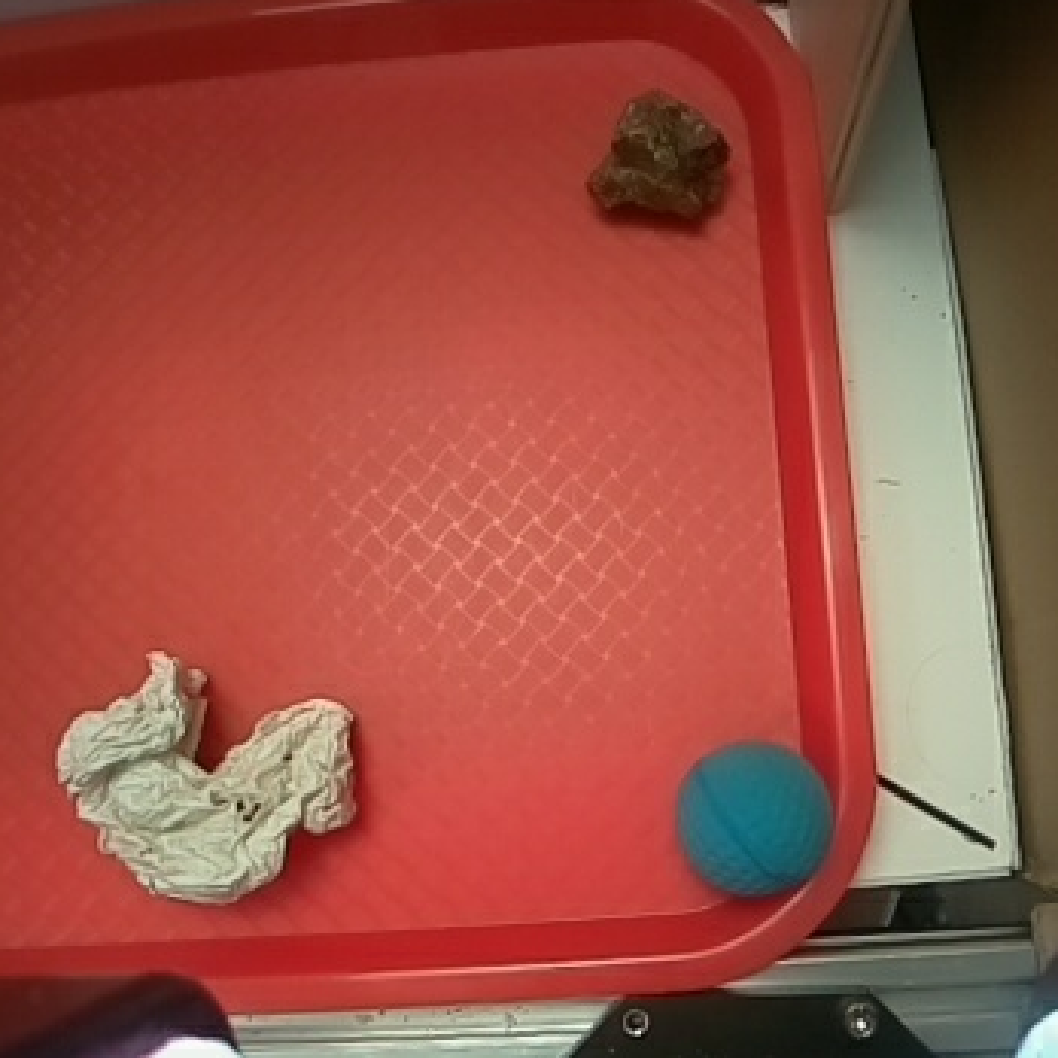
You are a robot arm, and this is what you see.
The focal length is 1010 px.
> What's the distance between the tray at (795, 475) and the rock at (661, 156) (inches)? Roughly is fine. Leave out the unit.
4
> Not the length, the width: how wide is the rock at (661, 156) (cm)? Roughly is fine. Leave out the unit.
4
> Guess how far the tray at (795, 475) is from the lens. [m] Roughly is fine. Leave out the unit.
0.29
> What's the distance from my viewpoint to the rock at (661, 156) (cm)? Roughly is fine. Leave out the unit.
29
